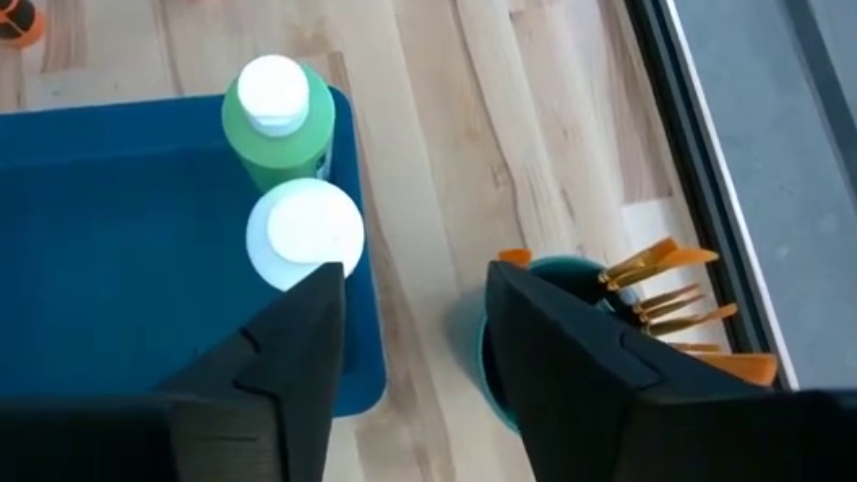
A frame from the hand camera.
[request] If the gripper closed right now aiming at the light-green bottle at pixel (x=276, y=107), on which side of the gripper, from the camera's view, would the light-green bottle at pixel (x=276, y=107) be left behind, left or right?
1) right 2) left
[reply] 2
[request] If detections are sorted by top-left-origin y in descending order, which comes first, the light-green bottle at pixel (x=276, y=107) or the white bottle at pixel (x=305, y=228)?
1) the white bottle 2) the light-green bottle
[reply] 1
